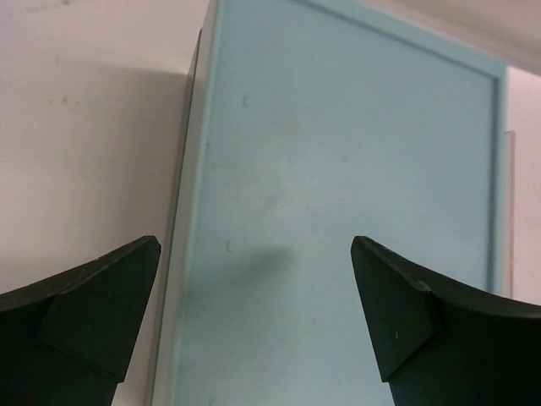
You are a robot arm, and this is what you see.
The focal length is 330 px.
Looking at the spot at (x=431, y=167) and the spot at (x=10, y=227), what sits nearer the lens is the spot at (x=431, y=167).
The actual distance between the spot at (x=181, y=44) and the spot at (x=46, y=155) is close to 168 mm.
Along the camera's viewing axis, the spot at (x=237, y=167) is 181 mm out.
